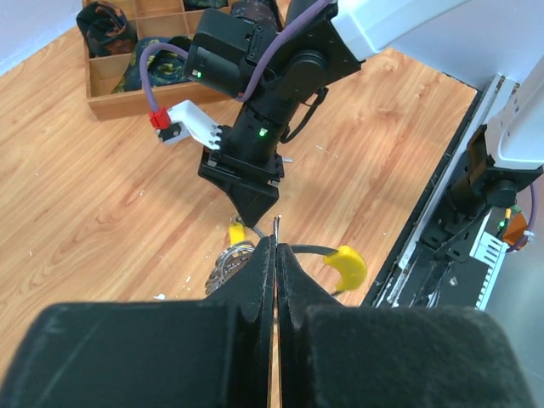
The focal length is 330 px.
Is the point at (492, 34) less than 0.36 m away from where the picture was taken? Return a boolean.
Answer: false
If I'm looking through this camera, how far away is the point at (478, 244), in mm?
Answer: approx. 496 mm
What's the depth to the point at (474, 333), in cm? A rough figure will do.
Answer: approx. 3 cm
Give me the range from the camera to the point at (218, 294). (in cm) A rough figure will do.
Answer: approx. 9 cm
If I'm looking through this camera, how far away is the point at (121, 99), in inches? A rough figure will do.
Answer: approx. 20 in
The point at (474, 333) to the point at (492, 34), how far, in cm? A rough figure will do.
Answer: approx. 76 cm
